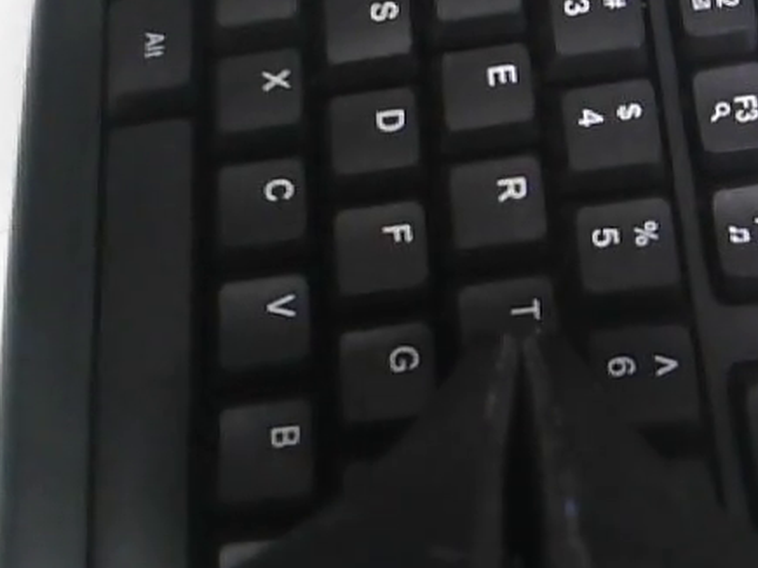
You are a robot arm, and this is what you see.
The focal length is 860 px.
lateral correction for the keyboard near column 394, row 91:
left
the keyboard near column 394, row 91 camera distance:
5 inches
